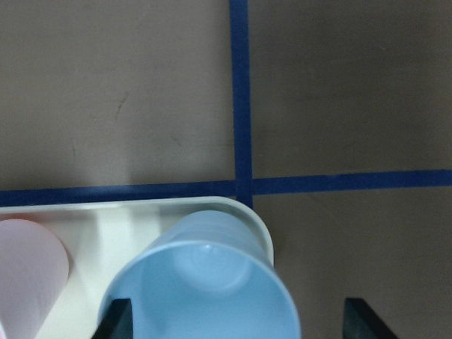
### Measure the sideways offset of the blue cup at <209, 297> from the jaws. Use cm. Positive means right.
-1.5

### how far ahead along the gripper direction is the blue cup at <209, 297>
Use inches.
1.9

